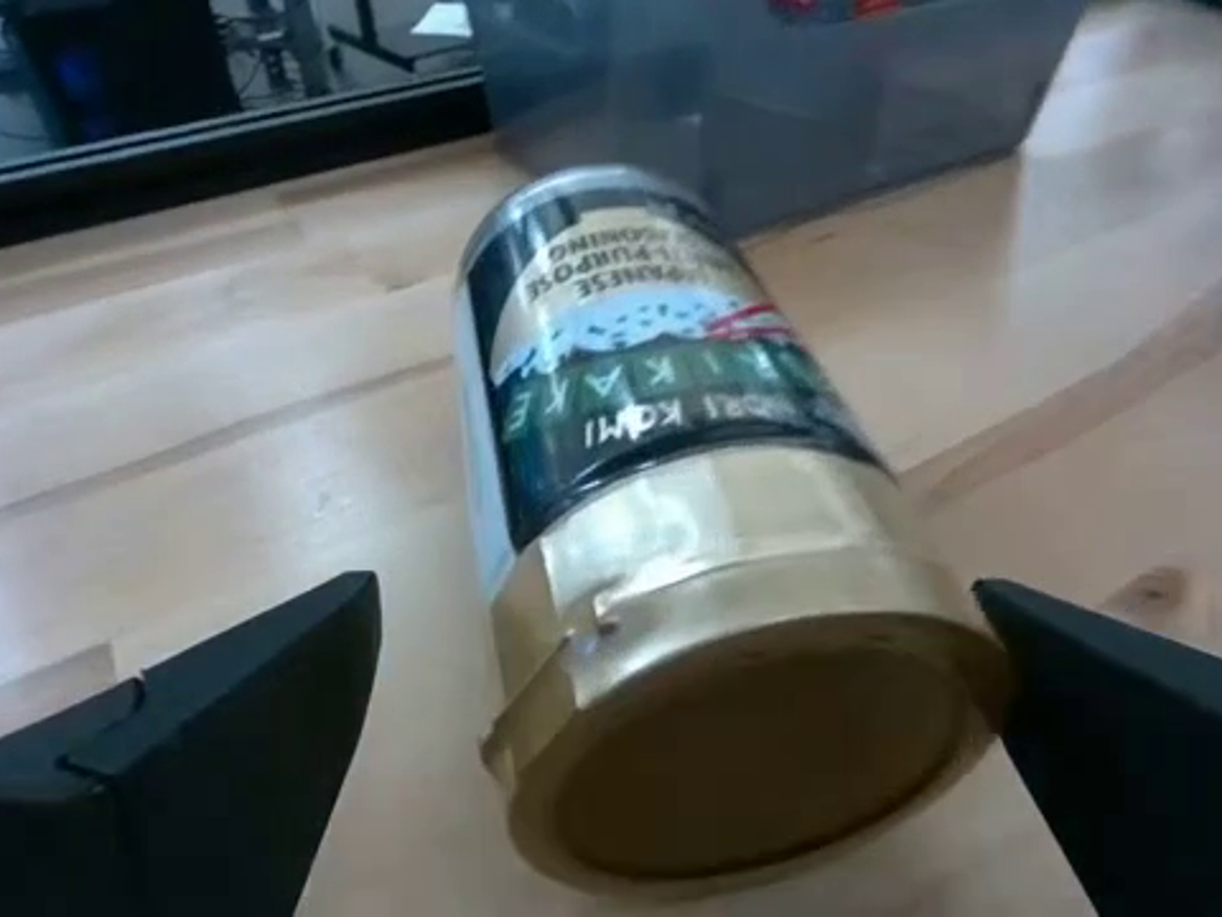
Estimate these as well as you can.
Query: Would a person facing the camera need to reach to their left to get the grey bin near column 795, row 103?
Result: yes
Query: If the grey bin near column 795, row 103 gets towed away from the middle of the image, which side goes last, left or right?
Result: left
